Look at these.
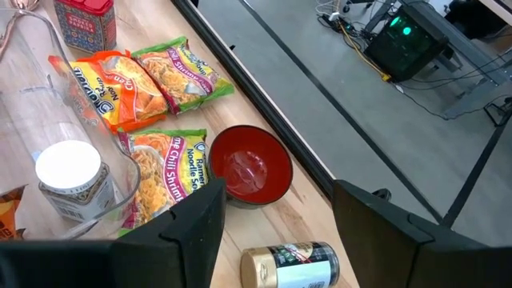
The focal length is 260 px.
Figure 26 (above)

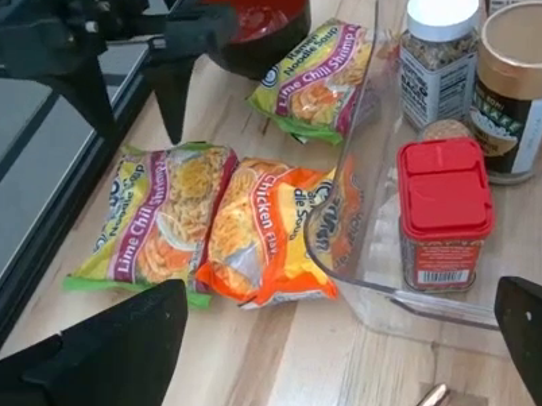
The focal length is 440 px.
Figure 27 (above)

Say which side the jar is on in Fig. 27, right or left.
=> right
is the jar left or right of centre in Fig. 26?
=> left
